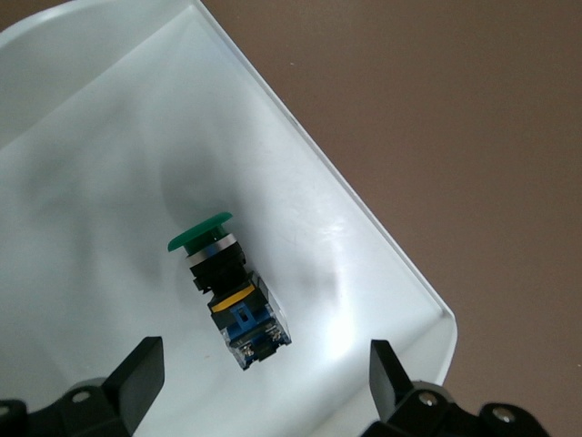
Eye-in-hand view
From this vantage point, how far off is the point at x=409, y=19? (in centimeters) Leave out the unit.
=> 29.3
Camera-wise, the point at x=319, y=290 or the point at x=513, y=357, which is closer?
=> point at x=319, y=290
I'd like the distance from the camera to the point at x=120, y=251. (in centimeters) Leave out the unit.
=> 21.5
